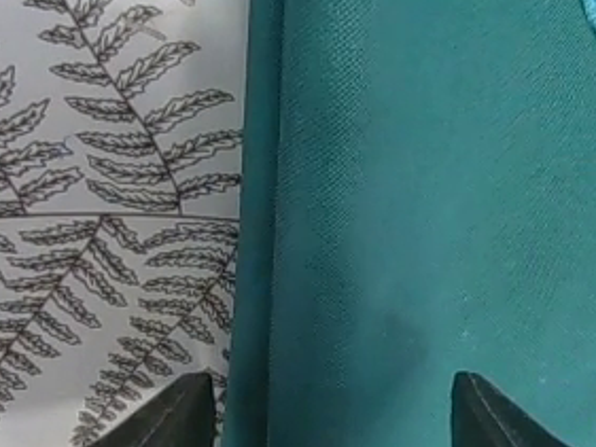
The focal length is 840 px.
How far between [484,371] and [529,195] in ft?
0.132

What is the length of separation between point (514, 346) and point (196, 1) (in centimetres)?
9.7

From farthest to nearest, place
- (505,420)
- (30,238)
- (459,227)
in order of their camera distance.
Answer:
(459,227)
(30,238)
(505,420)

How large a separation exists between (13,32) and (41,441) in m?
0.073

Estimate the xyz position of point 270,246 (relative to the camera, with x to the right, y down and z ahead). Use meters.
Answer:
(-0.005, 0.004, 0.144)

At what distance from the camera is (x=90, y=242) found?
140mm

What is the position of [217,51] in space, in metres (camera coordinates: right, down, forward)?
(-0.012, -0.027, 0.133)

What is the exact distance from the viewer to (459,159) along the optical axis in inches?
5.93

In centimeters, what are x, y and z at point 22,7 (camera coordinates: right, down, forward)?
(-3.9, -3.0, 12.2)

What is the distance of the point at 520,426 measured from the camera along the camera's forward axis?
0.369ft

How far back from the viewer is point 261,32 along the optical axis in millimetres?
132

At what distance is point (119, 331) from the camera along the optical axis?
0.148 metres

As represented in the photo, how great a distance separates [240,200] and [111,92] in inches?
1.09

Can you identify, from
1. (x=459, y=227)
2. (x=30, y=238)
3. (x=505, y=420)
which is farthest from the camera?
(x=459, y=227)

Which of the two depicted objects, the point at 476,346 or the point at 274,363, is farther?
the point at 476,346

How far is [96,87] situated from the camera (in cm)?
13.0

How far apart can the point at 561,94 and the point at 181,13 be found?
0.070 m

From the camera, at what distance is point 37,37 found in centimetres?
12.4

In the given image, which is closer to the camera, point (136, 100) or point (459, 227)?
point (136, 100)

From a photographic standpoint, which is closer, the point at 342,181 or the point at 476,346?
the point at 342,181

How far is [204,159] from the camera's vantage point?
0.140 meters

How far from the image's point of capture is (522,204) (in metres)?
0.160

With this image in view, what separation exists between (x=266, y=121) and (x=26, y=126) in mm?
37
